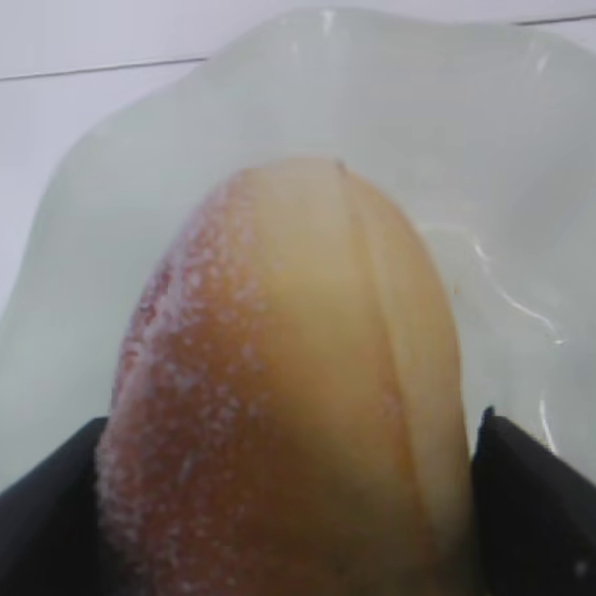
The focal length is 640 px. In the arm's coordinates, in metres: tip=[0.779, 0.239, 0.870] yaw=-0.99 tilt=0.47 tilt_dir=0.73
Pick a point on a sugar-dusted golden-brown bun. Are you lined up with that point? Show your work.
Sugar-dusted golden-brown bun: pixel (293, 406)
Going straight down, the gripper lands at: (299, 463)
Gap right in the image ≈ 0.002 m
Gap up in the image ≈ 0.013 m
Image right, in the arm's axes = (cos(yaw), sin(yaw)) = (cos(-0.99), sin(-0.99)) = (0.549, -0.836)
Image up, in the arm's axes = (-sin(yaw), cos(yaw)) = (0.836, 0.549)
Move = gap right · image right + gap up · image up = 0.002 · (0.549, -0.836) + 0.013 · (0.836, 0.549) = (0.012, 0.005) m
New position = tip + move = (0.779, 0.239) + (0.012, 0.005) = (0.791, 0.244) m
Distance to move = √(0.012² + 0.005²) = 0.013 m
Lined up (within 0.02 m)? 0.013 < 0.02, so yes
